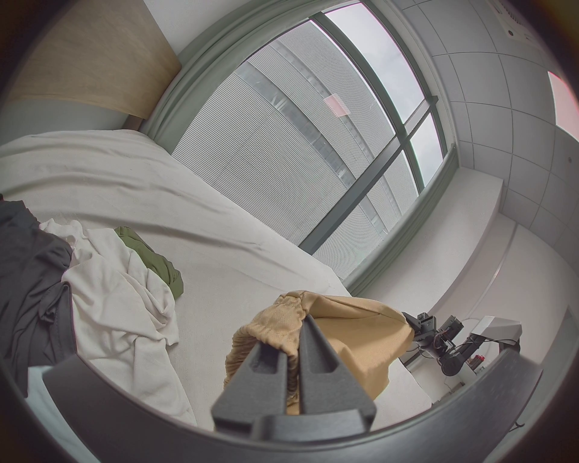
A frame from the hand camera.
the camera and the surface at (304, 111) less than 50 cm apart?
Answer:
no
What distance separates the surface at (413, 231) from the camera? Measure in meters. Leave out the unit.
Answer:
1.691
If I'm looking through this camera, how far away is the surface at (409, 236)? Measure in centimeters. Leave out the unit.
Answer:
170.3
